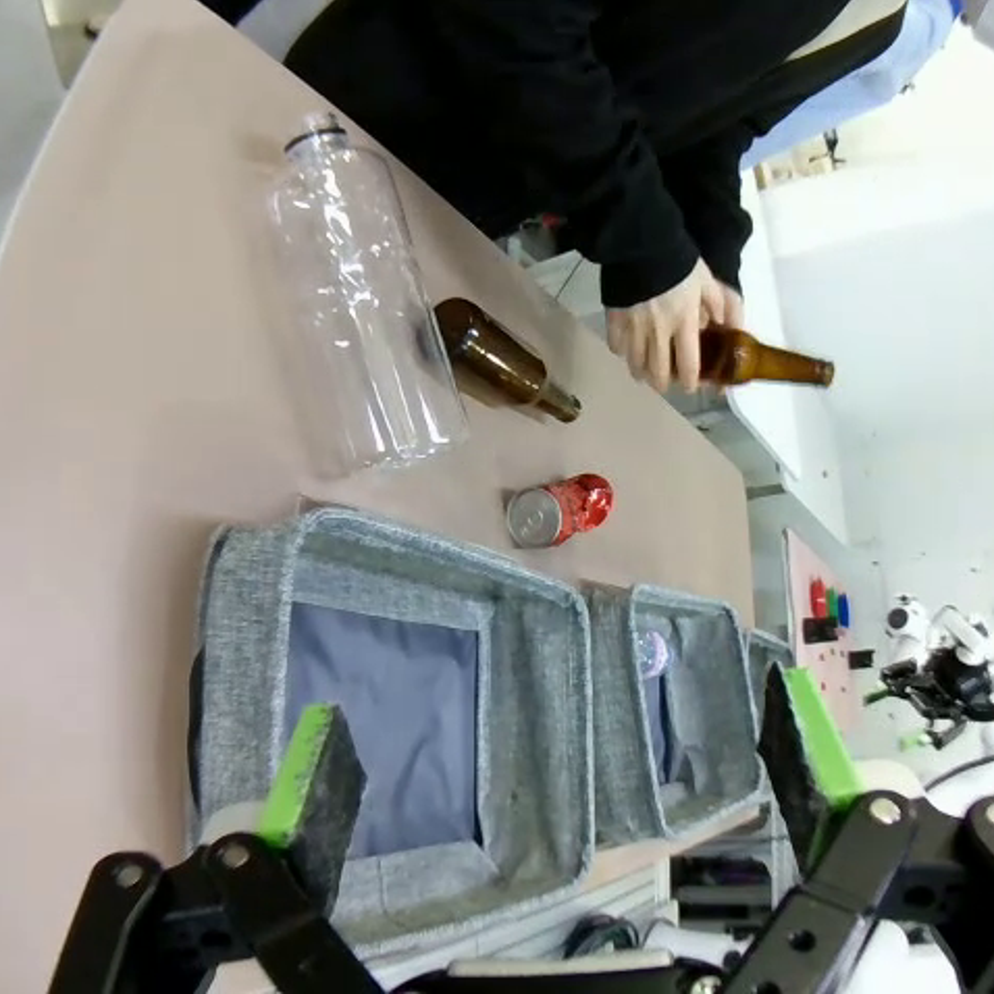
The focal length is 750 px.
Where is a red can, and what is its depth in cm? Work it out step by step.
Location: (547, 514)
Edges: (553, 484), (568, 538)
Size in pixels = sqrt((568 - 553)^2 + (538 - 484)^2) = 56 px
Real size ≈ 4.6 cm
Distance = focal length * real size / size in pixels = 750 * 4.6 / 56 = 61.6 cm
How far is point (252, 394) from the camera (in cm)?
42.0
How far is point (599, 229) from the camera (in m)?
0.546
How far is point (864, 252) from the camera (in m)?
2.099
